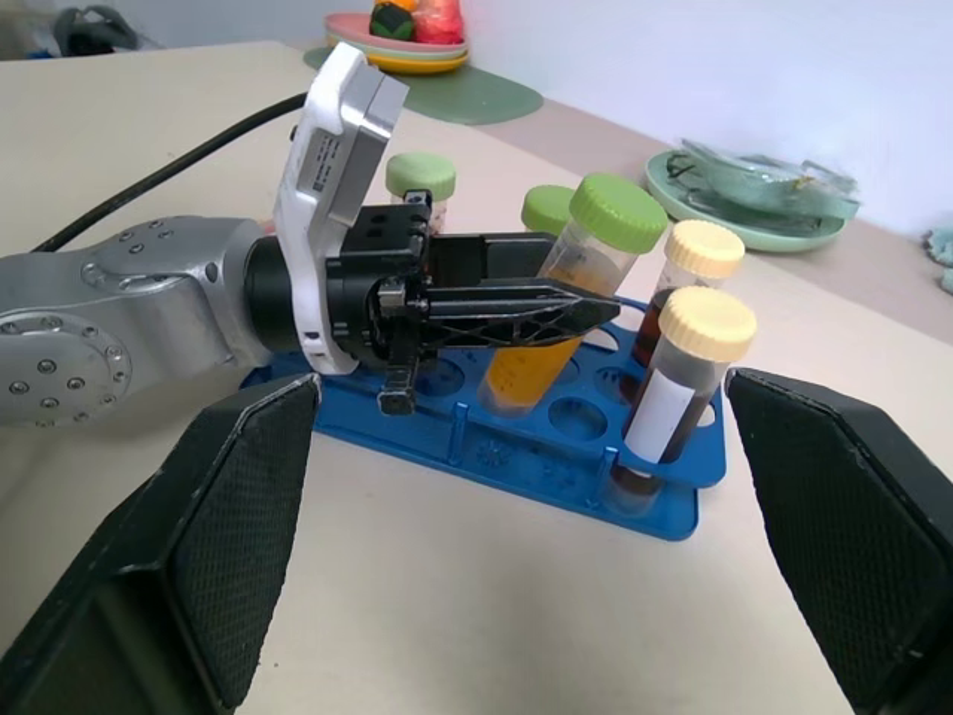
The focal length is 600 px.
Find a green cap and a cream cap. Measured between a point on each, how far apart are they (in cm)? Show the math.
Green cap: at (611, 207), depth ≈ 19.8 cm
Cream cap: at (703, 321), depth ≈ 21.3 cm
Gap across the image ≈ 5.2 cm
Depth gap = 21.3 - 19.8 = 1.5 cm
Straight-line distance = √(gap across the image² + depth gap²) = √(5.2² + 1.5²) = 5.4 cm
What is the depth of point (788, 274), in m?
0.504
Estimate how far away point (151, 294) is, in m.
0.201
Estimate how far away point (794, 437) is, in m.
0.082
